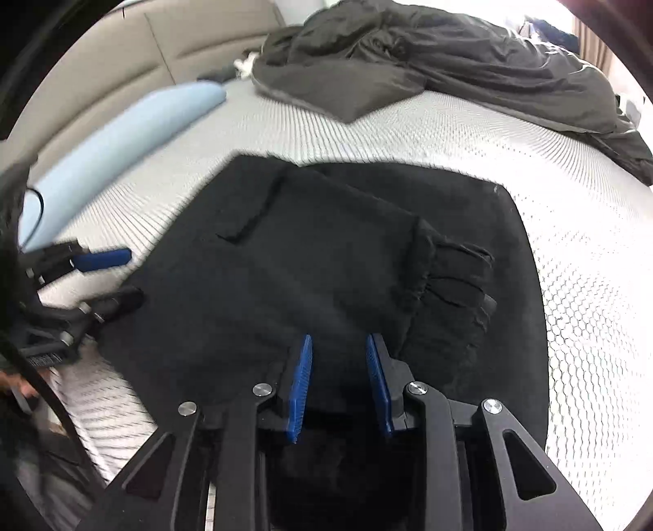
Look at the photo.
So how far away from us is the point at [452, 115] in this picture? About 48.7 centimeters.
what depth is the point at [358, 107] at I'd estimate 49.2 centimeters.
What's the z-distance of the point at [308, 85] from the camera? Somewhere near 57.0 centimeters.
